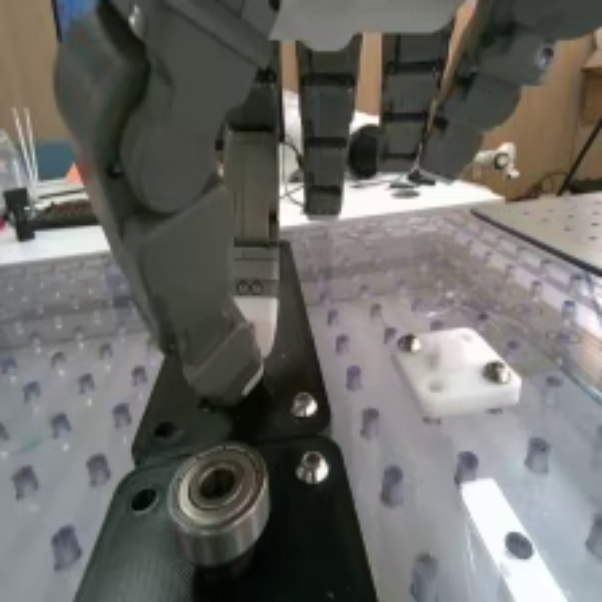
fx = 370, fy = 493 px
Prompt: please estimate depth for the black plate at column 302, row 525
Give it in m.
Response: around 0.09 m

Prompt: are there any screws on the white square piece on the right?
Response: yes, two of them

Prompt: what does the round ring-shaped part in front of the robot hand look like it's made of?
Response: shiny metal, probably steel

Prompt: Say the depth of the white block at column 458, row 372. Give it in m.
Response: around 0.14 m

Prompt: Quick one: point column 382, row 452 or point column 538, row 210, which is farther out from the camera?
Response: point column 538, row 210

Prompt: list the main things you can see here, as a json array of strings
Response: ["grey robot hand", "bearing", "black plates", "screws", "white block with holes", "white strip", "clear board with pegs or holes", "white table"]

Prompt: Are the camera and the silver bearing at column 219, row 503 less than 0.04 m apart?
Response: nope

